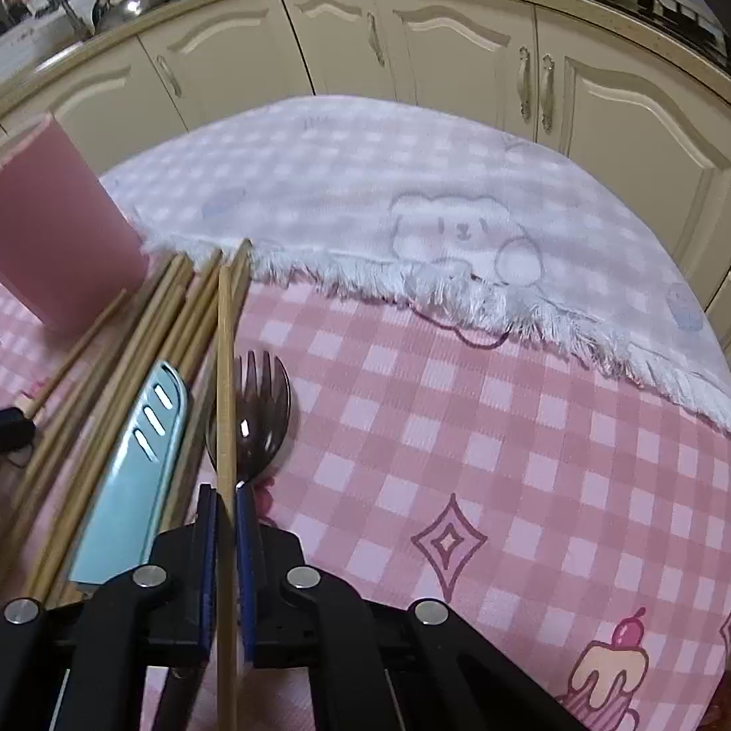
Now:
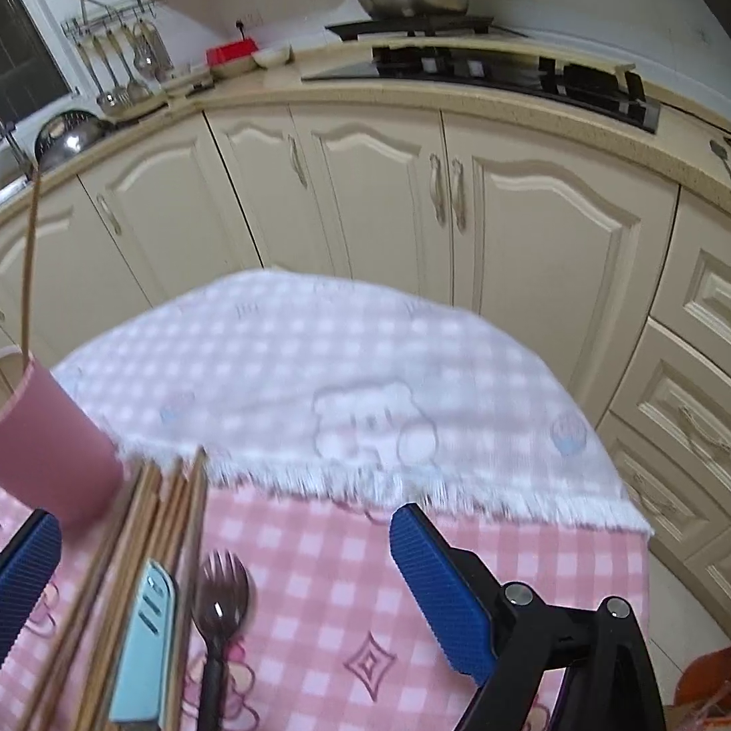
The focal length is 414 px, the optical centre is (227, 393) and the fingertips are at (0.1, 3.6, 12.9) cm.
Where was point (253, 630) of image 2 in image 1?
[287, 471]
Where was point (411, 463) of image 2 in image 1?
[514, 283]
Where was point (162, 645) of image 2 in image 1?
[158, 476]
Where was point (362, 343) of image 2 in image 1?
[450, 160]
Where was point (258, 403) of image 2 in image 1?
[323, 199]
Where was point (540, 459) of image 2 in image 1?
[658, 323]
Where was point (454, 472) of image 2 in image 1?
[564, 304]
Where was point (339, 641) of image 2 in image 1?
[409, 503]
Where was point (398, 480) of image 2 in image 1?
[500, 294]
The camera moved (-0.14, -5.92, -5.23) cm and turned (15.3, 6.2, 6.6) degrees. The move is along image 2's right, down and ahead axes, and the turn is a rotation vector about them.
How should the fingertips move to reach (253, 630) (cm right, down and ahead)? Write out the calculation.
In image 1: (287, 471)
Lens distortion: too large to triangulate
Estimated depth ≈ 18.9 cm
Right of the camera ≈ 1.3 cm
Down from the camera ≈ 12.3 cm
Offset = (right, down, depth) - fingertips = (1.3, 12.3, 18.9) - (0.1, 3.6, 12.9) = (1.2, 8.7, 6.0) cm
Between the fingers? no
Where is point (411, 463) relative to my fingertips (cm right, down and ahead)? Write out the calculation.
In image 1: (514, 283)
Lens distortion: too large to triangulate
Estimated depth ≈ 21.5 cm
Right of the camera ≈ 10.4 cm
Down from the camera ≈ 4.0 cm
Offset = (right, down, depth) - fingertips = (10.4, 4.0, 21.5) - (0.1, 3.6, 12.9) = (10.3, 0.4, 8.6) cm
Between the fingers? no
